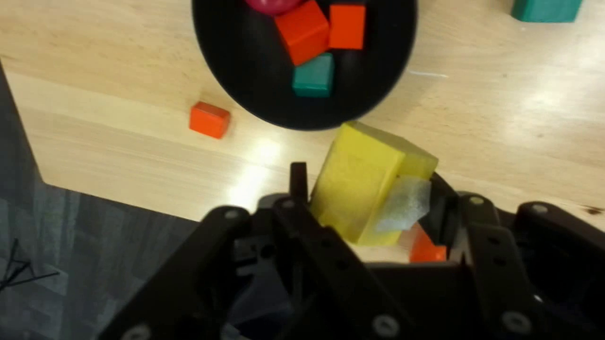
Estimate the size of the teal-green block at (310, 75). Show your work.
Real span ≈ 3.6 cm
Opposite edges: (293, 75), (333, 75)
Span in the image = 333 − 293 = 40 px
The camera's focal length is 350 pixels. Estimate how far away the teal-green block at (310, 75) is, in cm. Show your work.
Distance from the camera = focal length × real span / span in the image = 350 × 3.6 / 40 = 31.5 cm
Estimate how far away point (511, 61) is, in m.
0.307
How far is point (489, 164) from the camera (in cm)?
36.5
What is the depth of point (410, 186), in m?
0.140
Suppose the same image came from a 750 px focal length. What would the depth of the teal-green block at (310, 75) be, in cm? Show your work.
Distance from the camera = focal length × real span / span in the image = 750 × 3.6 / 40 = 67.5 cm
